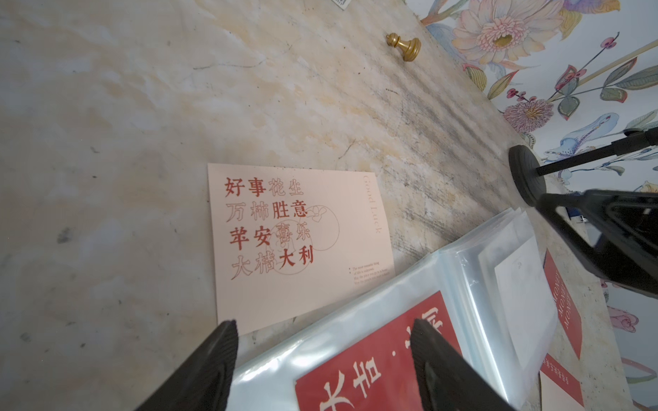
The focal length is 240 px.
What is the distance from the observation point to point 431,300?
0.670 feet

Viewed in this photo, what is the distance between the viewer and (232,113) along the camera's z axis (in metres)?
0.157

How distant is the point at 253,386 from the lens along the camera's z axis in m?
0.125

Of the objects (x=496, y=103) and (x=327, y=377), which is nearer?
(x=327, y=377)

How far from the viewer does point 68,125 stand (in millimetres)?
110

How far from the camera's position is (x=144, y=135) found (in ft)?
0.413

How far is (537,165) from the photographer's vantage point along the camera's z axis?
455 mm

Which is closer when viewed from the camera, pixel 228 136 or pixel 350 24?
pixel 228 136

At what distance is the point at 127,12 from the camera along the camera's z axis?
134 millimetres

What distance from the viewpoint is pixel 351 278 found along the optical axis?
181 millimetres

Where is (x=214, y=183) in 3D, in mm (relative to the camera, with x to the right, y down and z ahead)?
(-68, -12, 141)

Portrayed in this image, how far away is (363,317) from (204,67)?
189 millimetres

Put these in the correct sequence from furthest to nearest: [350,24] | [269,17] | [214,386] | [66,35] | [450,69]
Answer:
[450,69], [350,24], [269,17], [66,35], [214,386]

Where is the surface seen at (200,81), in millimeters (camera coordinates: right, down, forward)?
(-82, -74, 149)

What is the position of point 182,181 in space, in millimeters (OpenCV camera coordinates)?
(-81, -13, 131)

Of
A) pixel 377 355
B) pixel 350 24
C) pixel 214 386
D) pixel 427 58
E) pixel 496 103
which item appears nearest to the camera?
pixel 214 386

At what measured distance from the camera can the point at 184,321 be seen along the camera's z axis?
0.390 ft

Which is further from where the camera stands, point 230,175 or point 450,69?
point 450,69

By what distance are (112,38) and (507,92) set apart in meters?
0.548

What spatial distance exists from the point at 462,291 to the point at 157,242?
246 mm

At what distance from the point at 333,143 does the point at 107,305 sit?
0.547ft

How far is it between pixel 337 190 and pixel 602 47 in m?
0.467

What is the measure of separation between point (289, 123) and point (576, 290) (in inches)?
24.83
